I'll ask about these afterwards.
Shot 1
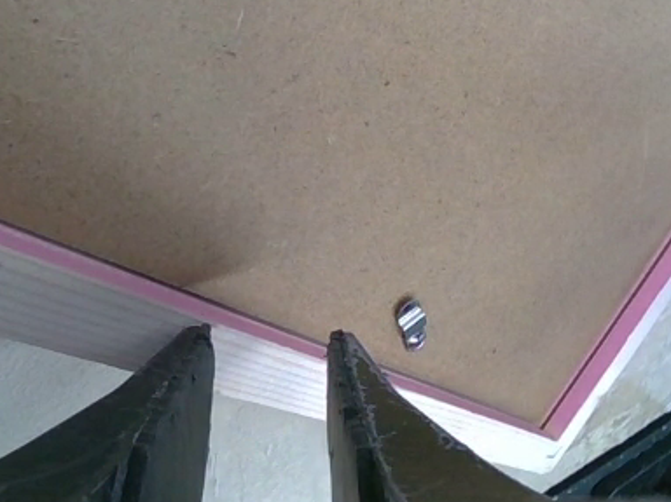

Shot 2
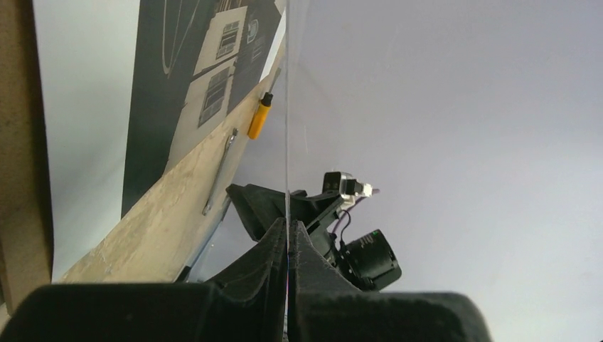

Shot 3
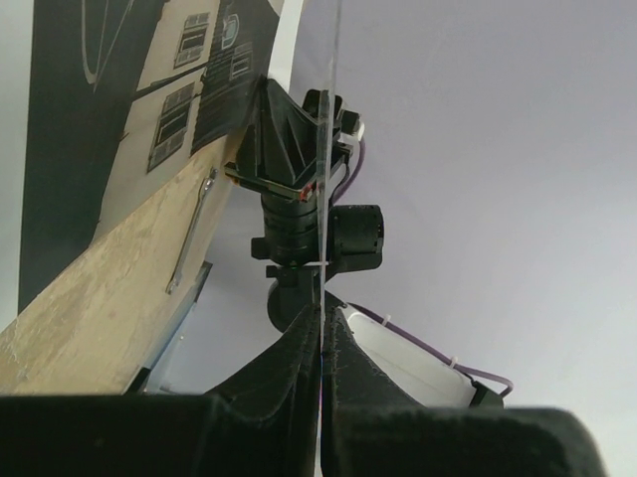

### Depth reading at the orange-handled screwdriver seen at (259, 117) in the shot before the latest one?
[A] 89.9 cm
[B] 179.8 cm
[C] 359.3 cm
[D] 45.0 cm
D

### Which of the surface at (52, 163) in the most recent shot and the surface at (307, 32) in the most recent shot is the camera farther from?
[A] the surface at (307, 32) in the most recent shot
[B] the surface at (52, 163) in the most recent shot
A

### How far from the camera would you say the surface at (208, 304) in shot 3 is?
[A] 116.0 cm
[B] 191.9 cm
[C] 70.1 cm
C

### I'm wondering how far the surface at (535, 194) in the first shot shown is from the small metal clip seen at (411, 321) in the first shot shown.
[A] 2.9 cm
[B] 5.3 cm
B

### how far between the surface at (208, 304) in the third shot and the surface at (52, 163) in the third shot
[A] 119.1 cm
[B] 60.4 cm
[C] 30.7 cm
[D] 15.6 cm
B

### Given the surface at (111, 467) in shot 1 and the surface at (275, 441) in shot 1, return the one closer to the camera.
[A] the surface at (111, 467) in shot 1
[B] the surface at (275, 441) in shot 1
A

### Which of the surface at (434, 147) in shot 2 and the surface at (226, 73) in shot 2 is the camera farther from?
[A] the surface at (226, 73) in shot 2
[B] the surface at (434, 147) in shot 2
B

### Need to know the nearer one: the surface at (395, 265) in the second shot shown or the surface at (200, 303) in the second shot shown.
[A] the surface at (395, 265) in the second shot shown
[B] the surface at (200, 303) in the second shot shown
B

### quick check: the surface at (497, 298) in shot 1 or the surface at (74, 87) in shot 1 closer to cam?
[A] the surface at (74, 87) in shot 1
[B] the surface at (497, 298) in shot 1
A

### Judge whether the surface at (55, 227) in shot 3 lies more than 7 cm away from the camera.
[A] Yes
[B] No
A

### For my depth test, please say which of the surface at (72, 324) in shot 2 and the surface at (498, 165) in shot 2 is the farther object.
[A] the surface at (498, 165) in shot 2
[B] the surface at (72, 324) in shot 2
A

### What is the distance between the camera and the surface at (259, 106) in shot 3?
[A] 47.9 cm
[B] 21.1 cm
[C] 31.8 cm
C

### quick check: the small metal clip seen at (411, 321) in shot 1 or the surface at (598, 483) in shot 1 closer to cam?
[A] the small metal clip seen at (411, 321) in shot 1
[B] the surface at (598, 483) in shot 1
A

